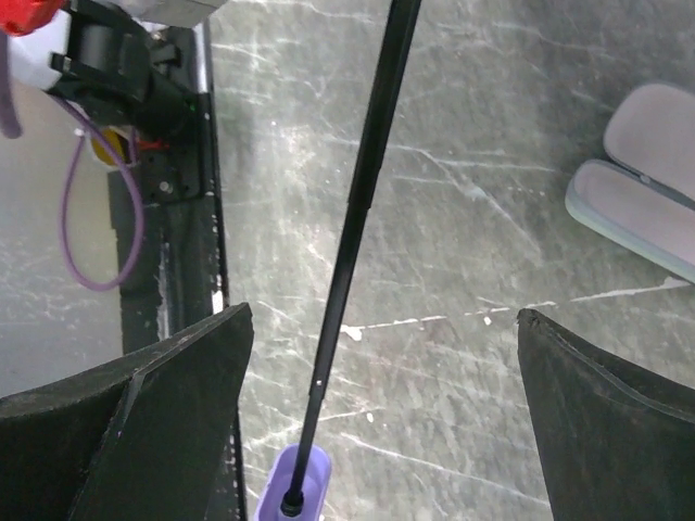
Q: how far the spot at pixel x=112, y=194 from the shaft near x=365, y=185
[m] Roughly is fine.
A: 0.49 m
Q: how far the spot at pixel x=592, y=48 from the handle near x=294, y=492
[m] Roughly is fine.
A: 0.45 m
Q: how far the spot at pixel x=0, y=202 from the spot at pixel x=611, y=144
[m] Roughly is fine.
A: 0.67 m
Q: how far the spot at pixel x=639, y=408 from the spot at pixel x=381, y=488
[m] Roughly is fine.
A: 0.41 m
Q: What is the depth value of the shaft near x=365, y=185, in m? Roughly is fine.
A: 0.15 m
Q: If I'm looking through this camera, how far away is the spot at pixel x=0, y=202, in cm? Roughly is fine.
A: 60 cm
